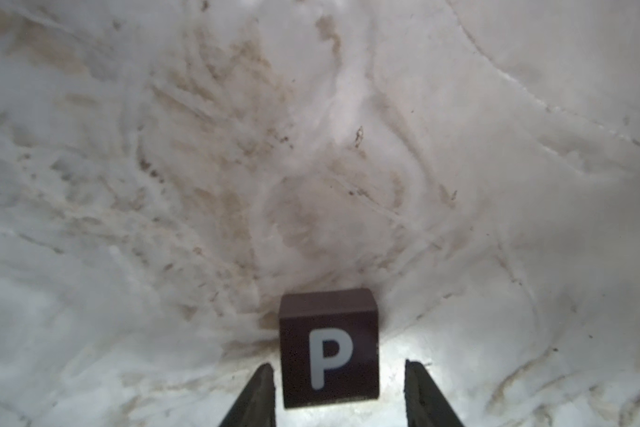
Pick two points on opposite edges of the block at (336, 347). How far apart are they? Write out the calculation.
Physical span: about 2.9 cm
Edges: (280, 350), (378, 345)
Span in pixels = sqrt((378 - 280)^2 + (350 - 345)^2) = 98 px
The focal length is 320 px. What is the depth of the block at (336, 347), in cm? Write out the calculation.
Distance from the camera = focal length * physical span / span in pixels = 320 * 2.9 / 98 = 9.5 cm
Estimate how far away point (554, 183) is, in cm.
11.1
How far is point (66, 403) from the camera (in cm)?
10.3
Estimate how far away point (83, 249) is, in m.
0.097
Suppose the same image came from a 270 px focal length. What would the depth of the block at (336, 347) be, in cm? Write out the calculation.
Distance from the camera = focal length * physical span / span in pixels = 270 * 2.9 / 98 = 8.0 cm
